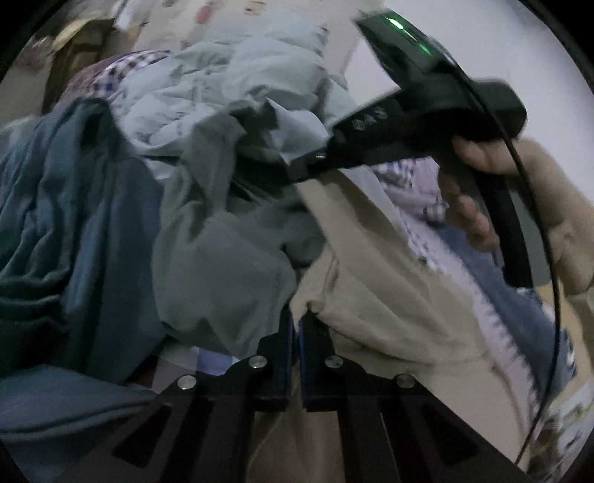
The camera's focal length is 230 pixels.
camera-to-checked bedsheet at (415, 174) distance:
70.0 cm
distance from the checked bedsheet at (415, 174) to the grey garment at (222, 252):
80.5 cm
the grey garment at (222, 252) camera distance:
13.2 cm
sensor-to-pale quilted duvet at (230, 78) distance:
31.7 cm
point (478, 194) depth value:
10.9 cm
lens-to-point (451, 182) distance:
11.9 cm
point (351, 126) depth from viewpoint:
10.7 cm
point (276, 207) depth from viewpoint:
20.2 cm
